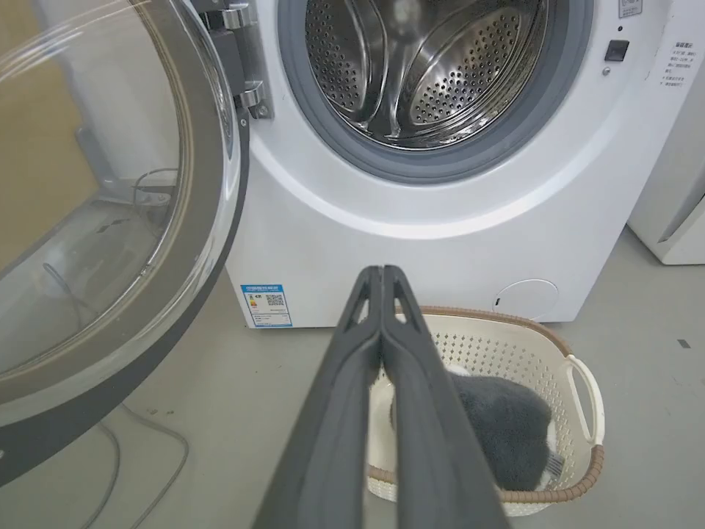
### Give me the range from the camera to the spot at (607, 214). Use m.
It's about 0.474 meters away.

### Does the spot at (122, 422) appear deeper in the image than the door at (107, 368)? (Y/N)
Y

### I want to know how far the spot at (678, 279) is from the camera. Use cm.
It's 72.7 centimeters away.

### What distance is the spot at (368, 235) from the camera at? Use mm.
Depth: 523 millimeters.

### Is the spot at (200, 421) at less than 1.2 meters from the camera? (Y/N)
Y

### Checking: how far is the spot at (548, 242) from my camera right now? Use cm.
Somewhere near 51.1 centimeters.

